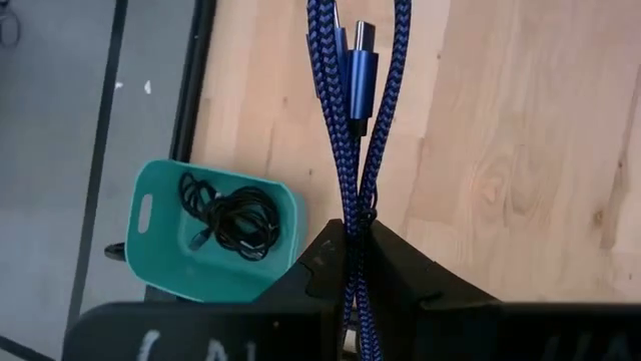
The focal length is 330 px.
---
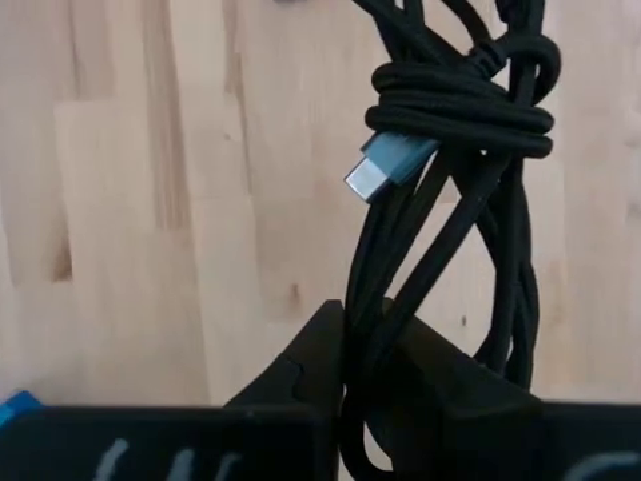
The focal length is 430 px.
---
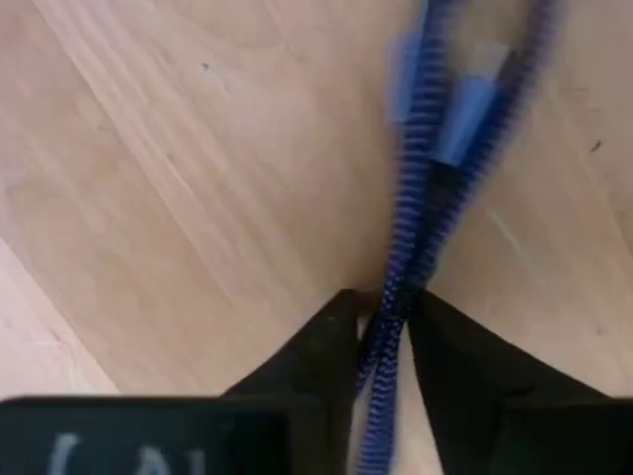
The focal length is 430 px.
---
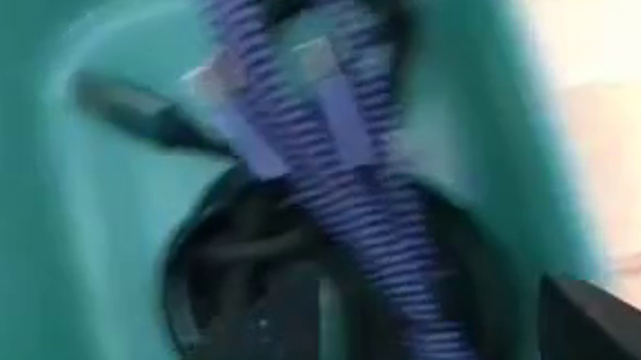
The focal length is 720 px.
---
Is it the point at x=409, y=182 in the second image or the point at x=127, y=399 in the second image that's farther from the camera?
The point at x=127, y=399 in the second image
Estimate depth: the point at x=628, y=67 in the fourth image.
~180 mm
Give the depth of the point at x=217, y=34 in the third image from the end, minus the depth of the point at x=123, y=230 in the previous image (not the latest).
214 mm
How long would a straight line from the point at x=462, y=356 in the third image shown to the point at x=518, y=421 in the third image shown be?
~19 mm
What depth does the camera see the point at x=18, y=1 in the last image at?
~186 mm
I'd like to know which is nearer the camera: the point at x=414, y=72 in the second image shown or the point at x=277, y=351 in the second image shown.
The point at x=414, y=72 in the second image shown
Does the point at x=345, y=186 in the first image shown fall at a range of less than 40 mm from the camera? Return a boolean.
False
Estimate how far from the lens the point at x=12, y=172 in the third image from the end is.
~317 mm
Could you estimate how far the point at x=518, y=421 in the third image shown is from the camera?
~52 mm
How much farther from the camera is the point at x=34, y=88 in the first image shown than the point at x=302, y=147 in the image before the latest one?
1453 mm
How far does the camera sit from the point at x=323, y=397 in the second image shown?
~61 mm
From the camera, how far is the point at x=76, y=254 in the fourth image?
~196 mm
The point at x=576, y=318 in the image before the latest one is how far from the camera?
~84 mm
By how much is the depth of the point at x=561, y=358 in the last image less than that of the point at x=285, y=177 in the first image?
311 mm
